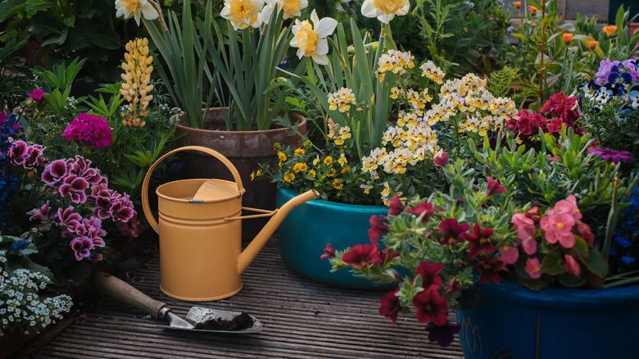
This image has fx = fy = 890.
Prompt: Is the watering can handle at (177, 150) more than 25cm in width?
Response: Nope

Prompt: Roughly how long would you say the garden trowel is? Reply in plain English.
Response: Around 30cm long.

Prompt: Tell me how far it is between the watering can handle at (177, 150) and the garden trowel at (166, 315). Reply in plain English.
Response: Looks like 31cm.

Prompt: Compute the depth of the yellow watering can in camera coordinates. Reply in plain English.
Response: I'd estimate 161cm.

